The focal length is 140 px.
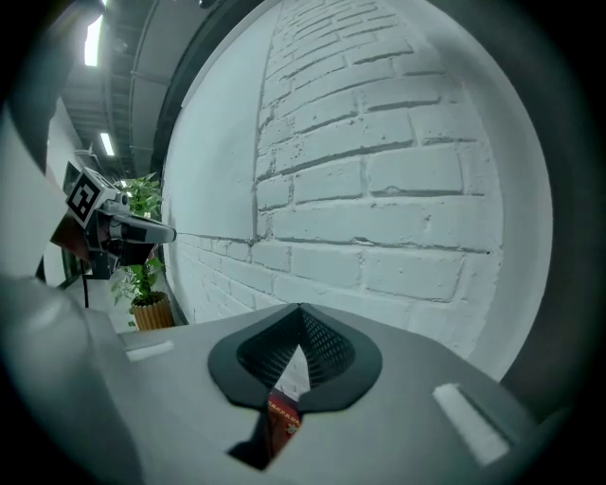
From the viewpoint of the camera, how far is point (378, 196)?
0.542 ft

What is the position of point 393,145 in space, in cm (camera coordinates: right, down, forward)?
(11.6, -12.1, 14.5)

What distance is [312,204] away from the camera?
217 mm

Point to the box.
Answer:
(281, 422)

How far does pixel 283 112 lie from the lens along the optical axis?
0.762ft

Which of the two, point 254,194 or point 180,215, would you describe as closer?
point 254,194

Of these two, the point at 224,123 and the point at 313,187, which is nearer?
the point at 313,187

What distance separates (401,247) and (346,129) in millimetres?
183

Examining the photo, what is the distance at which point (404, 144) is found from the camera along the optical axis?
13.7cm

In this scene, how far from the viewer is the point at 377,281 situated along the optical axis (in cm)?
17.3

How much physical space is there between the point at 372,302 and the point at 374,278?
1.42 inches

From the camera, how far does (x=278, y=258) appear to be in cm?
26.6

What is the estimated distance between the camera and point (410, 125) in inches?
5.02

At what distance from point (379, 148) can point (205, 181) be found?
1.819ft

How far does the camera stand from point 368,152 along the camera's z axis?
0.539ft

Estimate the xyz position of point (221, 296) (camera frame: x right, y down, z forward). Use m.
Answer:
(-0.290, 0.201, 0.449)

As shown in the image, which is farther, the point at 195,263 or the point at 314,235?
the point at 195,263

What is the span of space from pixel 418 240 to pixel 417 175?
77 millimetres
